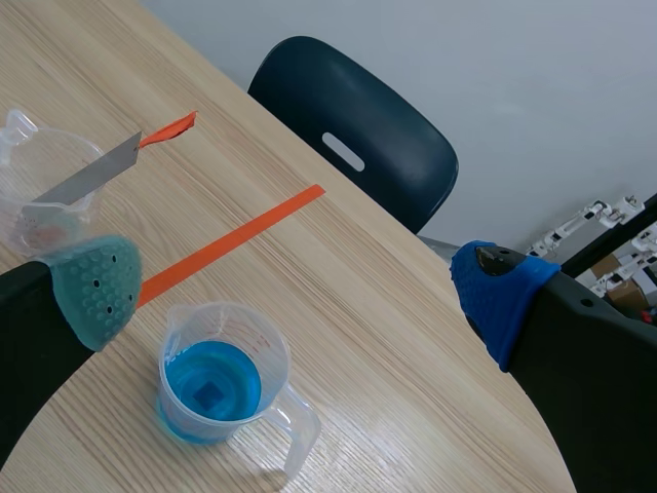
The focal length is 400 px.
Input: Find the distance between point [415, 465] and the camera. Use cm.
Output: Point [415, 465] sits about 38.8 cm away.
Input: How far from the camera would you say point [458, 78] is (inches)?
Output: Its depth is about 48.0 in.
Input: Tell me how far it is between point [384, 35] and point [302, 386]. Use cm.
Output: Just about 103.3 cm.
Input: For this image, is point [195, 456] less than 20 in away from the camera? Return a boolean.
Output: True
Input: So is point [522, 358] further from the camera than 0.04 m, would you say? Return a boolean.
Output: True
